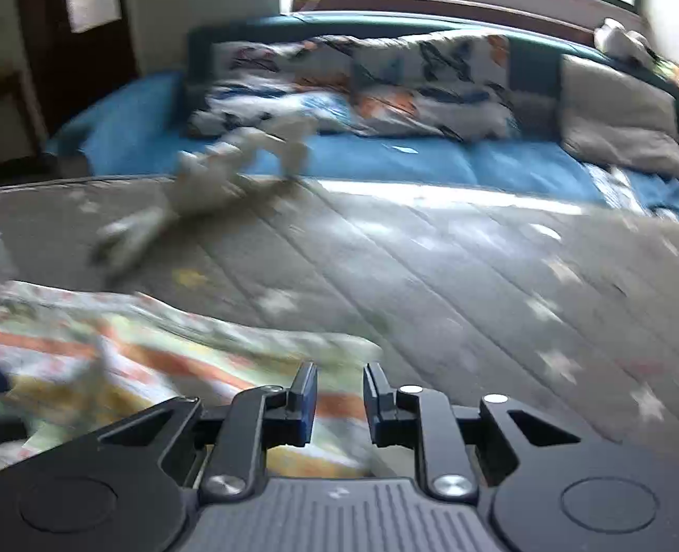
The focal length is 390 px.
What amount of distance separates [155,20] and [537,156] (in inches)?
70.07

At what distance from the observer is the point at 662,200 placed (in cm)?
94.2

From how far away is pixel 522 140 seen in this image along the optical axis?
4.131ft

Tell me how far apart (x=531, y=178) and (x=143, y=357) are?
3.758 feet

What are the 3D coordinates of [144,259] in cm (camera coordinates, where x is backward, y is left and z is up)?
(-28.3, 15.6, 1.3)

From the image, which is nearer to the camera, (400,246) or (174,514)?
(174,514)

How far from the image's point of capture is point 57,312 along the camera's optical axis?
0.233 meters

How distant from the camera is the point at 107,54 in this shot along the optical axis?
1.676m

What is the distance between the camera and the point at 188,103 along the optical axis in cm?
145.4

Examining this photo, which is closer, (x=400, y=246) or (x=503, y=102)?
(x=400, y=246)

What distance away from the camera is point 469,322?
0.233 meters

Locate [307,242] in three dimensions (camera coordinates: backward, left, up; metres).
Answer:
(-0.294, 0.024, 0.026)

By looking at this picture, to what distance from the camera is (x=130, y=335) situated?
0.211 m

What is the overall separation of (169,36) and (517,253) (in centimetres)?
189.0

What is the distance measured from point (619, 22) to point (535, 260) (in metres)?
2.513

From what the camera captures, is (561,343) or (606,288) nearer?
(561,343)

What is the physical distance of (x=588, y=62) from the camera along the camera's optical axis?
1.166 m

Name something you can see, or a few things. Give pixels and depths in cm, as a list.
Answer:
- grey mattress (494, 281): 25.9 cm
- grey quilt (442, 281): 26.0 cm
